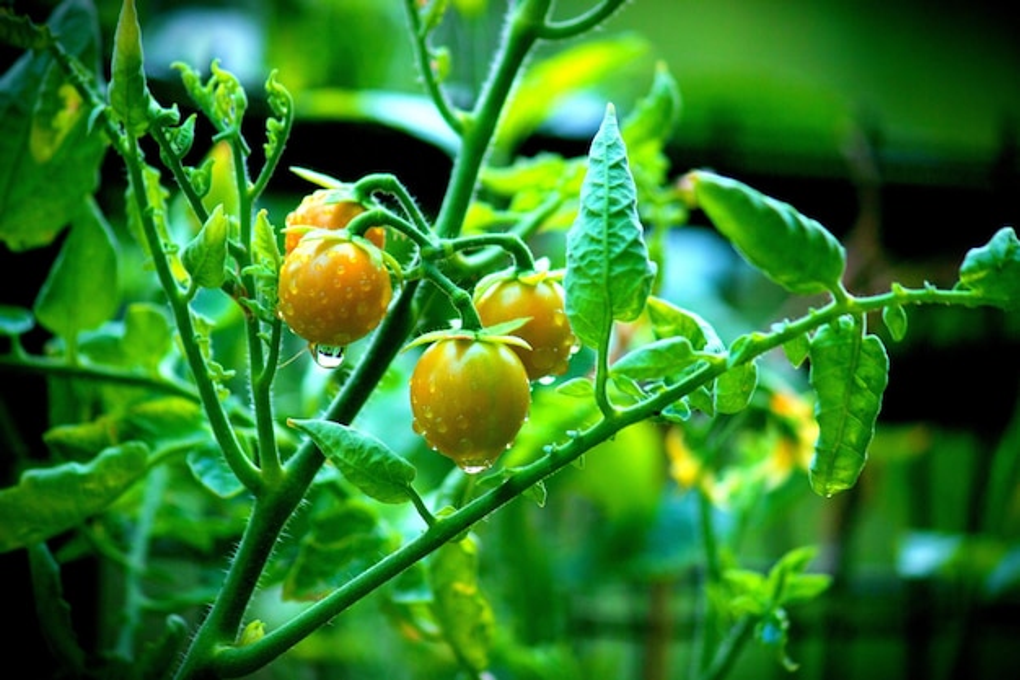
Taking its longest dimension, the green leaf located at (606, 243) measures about 46 millimeters.
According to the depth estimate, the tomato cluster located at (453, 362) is 345 millimeters from the camera.
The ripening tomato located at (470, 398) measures 24 millimeters across.
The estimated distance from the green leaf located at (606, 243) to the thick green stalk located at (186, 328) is 97 millimeters.
